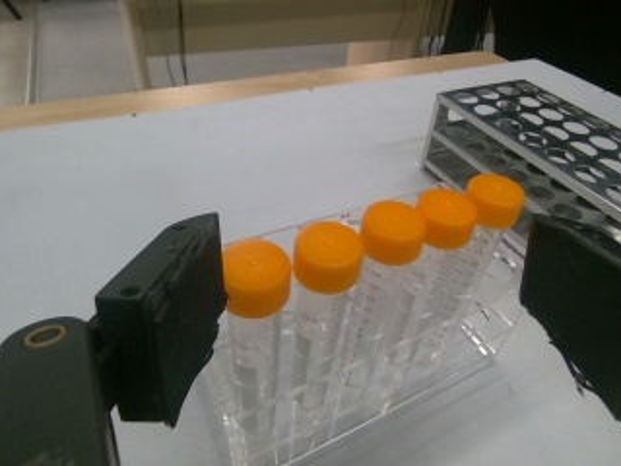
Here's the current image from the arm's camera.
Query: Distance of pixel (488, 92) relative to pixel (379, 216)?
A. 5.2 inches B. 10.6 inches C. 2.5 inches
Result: B.
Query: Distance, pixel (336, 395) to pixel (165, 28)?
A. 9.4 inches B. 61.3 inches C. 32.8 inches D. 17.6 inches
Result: B.
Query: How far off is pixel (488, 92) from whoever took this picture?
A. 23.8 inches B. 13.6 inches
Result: B.
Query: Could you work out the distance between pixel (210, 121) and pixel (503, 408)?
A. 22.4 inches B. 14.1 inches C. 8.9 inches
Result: B.
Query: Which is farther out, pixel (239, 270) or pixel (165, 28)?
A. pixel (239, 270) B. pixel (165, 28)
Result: B.
